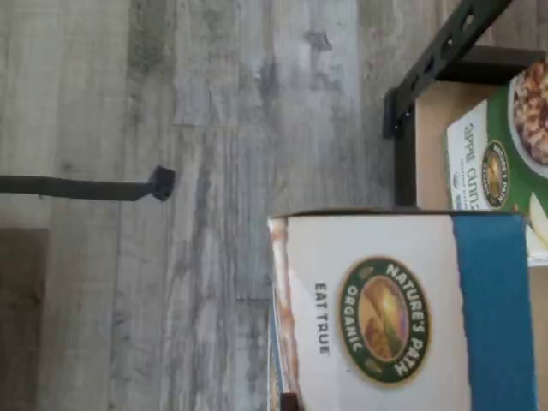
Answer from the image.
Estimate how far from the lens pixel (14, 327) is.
49.0 cm
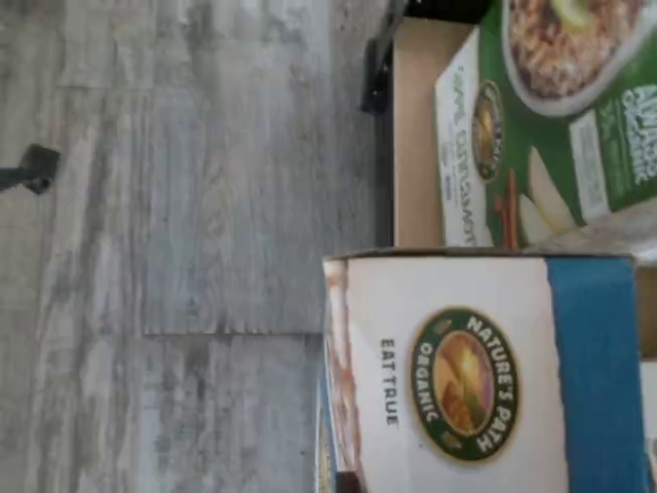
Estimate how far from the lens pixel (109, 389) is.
41.4 cm
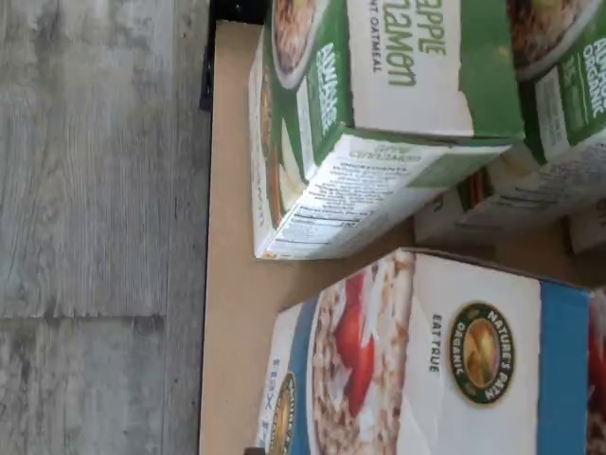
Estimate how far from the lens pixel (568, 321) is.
17.7 cm
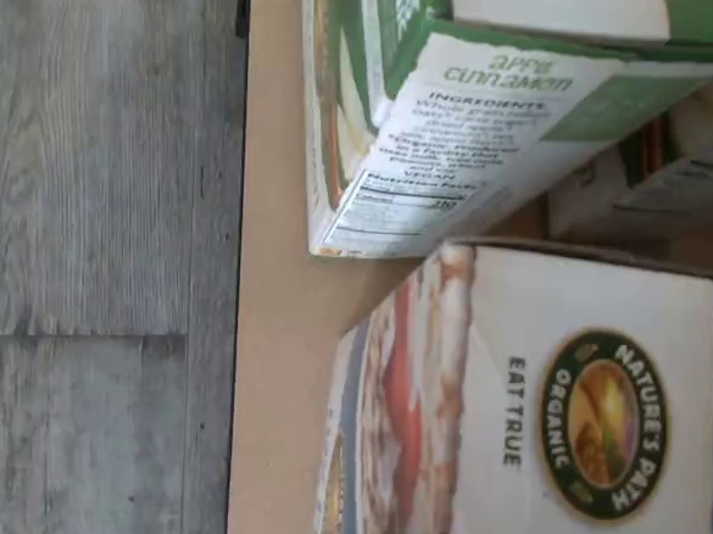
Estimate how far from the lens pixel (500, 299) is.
11.6 cm
